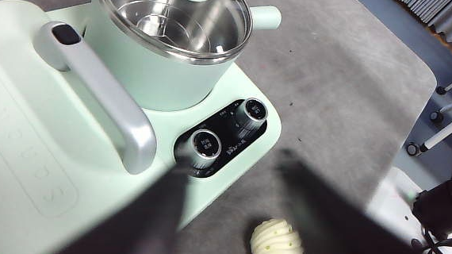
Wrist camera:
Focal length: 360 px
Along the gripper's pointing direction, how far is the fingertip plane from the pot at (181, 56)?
Approximately 191 millimetres
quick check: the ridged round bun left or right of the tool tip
Right
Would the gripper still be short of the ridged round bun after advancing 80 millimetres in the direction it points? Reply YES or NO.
YES
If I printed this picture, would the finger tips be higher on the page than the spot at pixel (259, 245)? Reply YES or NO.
YES
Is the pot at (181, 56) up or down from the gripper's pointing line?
Down
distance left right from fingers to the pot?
50 millimetres left
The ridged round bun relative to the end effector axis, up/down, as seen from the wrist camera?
216 millimetres down
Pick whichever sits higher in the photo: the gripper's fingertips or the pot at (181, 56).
The pot at (181, 56)
